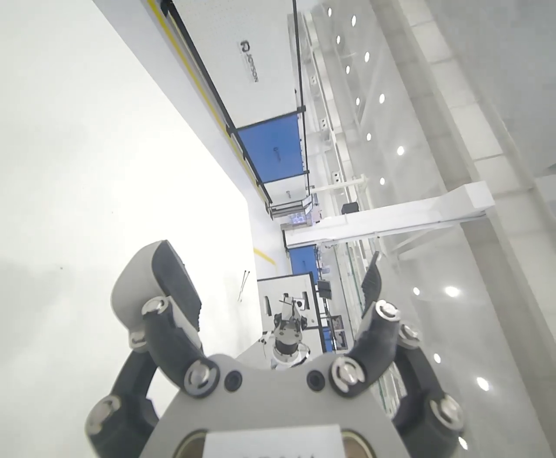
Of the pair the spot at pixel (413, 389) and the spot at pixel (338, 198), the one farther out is the spot at pixel (338, 198).
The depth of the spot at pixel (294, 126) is 79.6 inches.
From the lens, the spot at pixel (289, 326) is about 18.9 inches away.
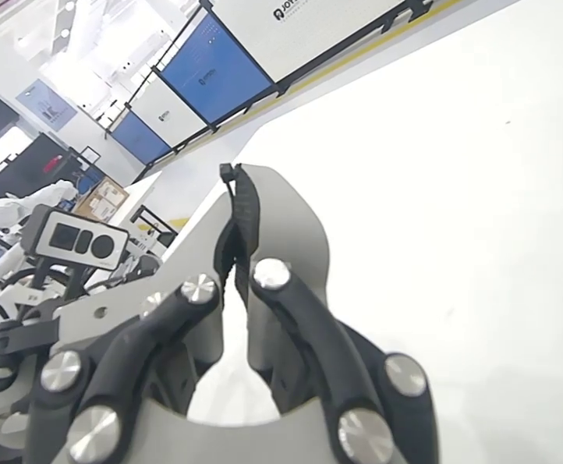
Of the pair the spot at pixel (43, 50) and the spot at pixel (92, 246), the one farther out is the spot at pixel (43, 50).
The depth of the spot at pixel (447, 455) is 7.7 inches.
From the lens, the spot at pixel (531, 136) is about 10.8 inches away.
